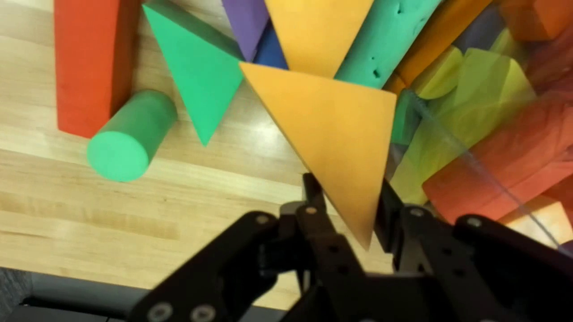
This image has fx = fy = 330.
how far apart the point at x=197, y=247 and the point at x=418, y=126
(A) 25.8 centimetres
(B) 68.3 centimetres
(C) 42.0 centimetres
(D) 15.8 centimetres
(A)
how far away is the point at x=238, y=129 from the camera in this shot
(A) 18.2 centimetres
(B) 7.8 centimetres
(C) 11.9 centimetres
(D) 27.8 centimetres
(D)
Distance between the point at x=220, y=283 and the point at x=238, y=129 please
(A) 20.0 centimetres
(B) 10.7 centimetres
(A)
is the point at x=418, y=126 further away than 10 centimetres from cam
(A) Yes
(B) No
(A)
Between the point at x=197, y=247 and the point at x=50, y=290, which is nearer the lens?
(A) the point at x=197, y=247
(B) the point at x=50, y=290
(A)
How far apart, point to point, are the point at x=50, y=290 and the point at x=327, y=253?
(A) 39.9 centimetres
(B) 135.3 centimetres
(C) 249.2 centimetres
(D) 73.5 centimetres
(C)
Find the depth of the point at x=220, y=283.
(A) 18.6 centimetres
(B) 8.8 centimetres
(C) 4.2 centimetres
(D) 2.0 centimetres
(B)
